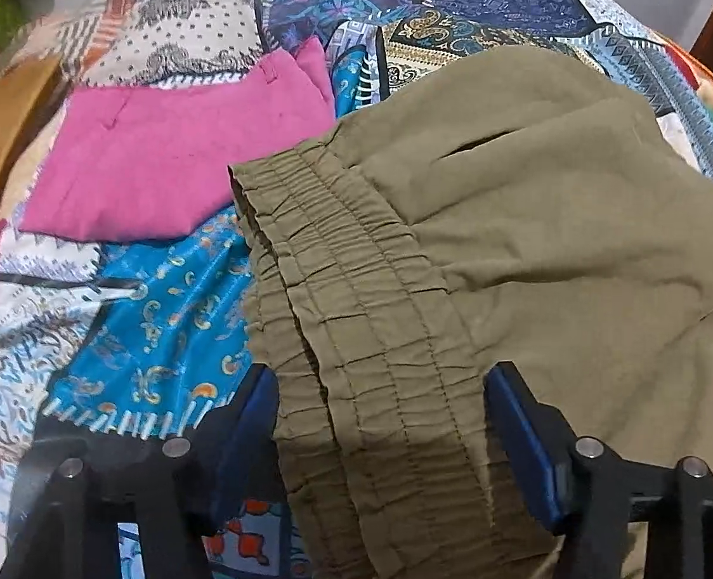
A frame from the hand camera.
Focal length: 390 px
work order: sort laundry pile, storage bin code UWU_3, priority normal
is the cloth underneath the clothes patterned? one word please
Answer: yes
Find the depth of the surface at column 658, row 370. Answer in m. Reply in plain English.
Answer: Somewhere near 0.114m.
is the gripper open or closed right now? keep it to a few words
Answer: it's open
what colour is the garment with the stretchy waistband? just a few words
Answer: olive or khaki green
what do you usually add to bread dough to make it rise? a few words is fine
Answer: yeast
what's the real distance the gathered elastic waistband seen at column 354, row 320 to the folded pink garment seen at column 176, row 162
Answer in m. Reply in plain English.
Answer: My estimate is 0.207m.
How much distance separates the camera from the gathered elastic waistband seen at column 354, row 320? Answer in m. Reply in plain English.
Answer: Looks like 0.123m.
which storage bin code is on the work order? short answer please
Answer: UWU_3
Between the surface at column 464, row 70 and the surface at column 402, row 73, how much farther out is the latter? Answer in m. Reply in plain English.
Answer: About 0.032m.
